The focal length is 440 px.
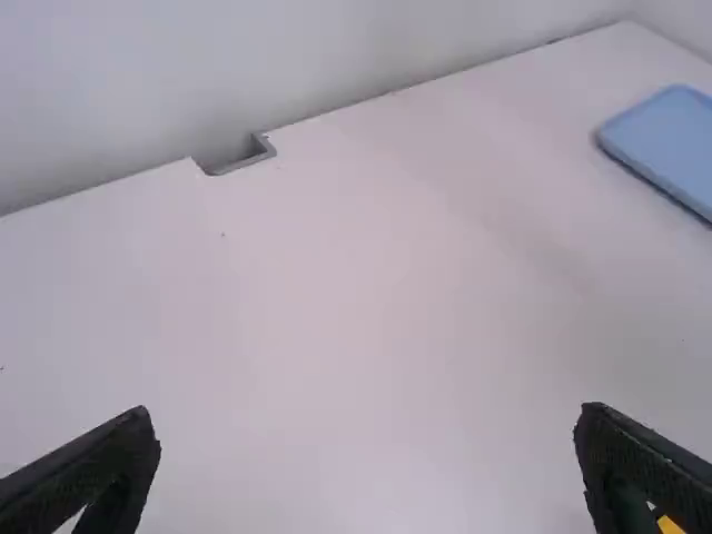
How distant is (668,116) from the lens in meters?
0.556

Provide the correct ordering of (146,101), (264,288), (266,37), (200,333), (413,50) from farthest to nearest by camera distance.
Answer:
(413,50) → (266,37) → (146,101) → (264,288) → (200,333)

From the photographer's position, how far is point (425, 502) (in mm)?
234

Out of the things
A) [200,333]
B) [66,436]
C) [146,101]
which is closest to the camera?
[66,436]

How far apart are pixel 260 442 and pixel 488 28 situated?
0.542m

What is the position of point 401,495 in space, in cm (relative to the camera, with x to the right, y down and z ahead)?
(1.9, 12.2, 23.4)

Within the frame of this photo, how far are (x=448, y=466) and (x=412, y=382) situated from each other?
0.053m

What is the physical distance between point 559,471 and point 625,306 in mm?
161

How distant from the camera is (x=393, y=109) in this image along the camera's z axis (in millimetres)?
456

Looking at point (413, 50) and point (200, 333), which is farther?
point (413, 50)

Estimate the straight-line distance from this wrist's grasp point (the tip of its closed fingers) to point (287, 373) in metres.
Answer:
0.177

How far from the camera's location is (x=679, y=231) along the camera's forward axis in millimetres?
424

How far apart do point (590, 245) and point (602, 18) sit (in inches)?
21.94

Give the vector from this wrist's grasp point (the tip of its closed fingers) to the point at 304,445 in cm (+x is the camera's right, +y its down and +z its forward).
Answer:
(-3.4, 6.2, 14.5)

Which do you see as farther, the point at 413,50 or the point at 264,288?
the point at 413,50

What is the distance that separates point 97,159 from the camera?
329 mm

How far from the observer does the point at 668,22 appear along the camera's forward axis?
0.743 meters

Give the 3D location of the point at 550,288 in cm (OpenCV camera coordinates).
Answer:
(14.7, 1.4, 34.5)

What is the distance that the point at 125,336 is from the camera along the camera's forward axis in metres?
0.257

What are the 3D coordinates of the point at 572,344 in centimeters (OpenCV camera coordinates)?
(15.2, 5.4, 31.7)

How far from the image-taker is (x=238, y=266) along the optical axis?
11.89 inches

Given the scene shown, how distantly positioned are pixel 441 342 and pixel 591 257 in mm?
177

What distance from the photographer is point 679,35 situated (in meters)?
0.735

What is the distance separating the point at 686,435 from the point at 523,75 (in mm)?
457

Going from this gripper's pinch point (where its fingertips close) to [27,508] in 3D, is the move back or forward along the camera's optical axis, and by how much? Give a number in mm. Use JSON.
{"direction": "back", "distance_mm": 35}

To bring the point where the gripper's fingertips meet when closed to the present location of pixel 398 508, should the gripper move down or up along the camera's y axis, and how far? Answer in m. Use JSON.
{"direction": "down", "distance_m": 0.092}

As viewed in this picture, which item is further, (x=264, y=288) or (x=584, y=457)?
(x=264, y=288)
